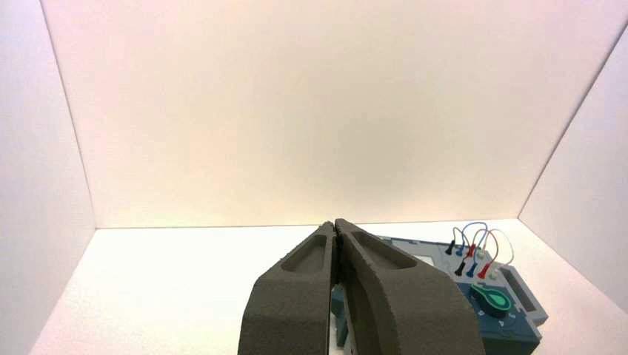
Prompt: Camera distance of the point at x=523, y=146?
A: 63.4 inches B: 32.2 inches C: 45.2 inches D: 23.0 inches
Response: B

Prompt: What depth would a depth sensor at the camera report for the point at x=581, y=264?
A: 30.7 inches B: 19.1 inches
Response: A

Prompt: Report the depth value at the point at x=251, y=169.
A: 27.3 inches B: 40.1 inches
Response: A

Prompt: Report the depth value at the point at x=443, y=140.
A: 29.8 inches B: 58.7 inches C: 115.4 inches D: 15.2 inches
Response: A

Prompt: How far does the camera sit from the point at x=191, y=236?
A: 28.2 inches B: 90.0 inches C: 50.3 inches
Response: A

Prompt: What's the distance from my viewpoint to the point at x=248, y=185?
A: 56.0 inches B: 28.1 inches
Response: B

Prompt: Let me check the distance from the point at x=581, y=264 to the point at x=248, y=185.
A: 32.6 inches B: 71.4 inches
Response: A

